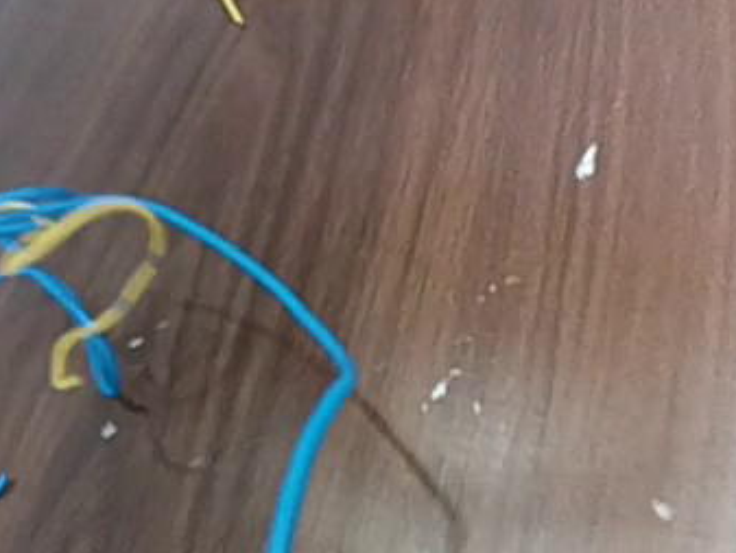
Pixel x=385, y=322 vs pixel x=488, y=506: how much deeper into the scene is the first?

roughly 22 mm

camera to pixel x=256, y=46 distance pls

roughly 202 mm

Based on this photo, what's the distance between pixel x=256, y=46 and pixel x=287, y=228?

roughly 63 mm

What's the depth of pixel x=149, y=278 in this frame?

roughly 175 mm

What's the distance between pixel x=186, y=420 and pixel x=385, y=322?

roughly 48 mm

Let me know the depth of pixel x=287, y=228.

roughly 172 mm

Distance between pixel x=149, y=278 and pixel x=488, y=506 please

roughly 97 mm

